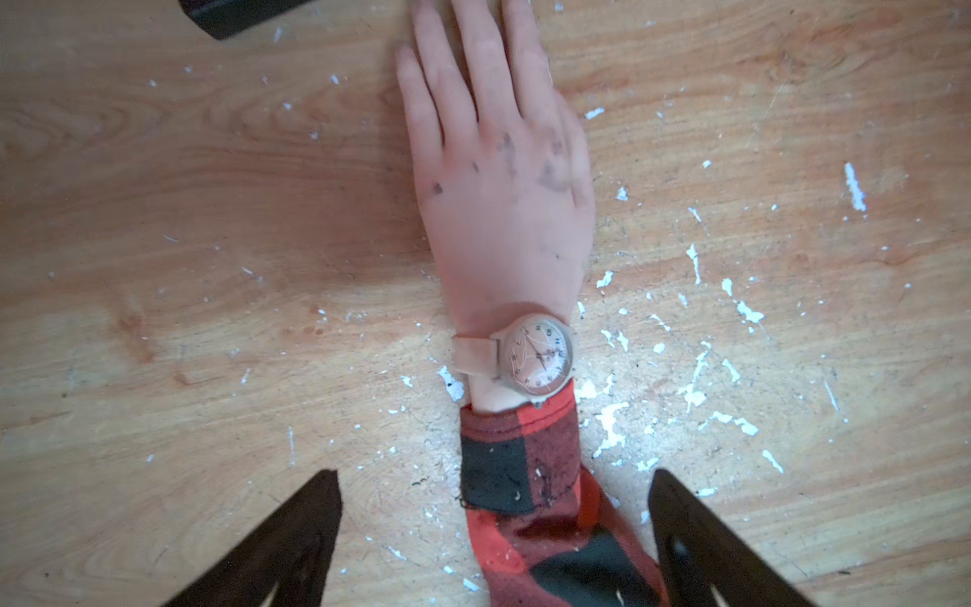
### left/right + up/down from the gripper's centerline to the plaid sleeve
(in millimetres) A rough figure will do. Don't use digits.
right twenty-eight millimetres and down sixty-six millimetres

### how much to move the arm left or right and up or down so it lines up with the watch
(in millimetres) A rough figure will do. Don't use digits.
right thirteen millimetres and up six millimetres

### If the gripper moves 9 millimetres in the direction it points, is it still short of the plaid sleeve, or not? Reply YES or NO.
YES

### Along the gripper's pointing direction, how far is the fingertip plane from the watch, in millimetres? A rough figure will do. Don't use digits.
forty-eight millimetres

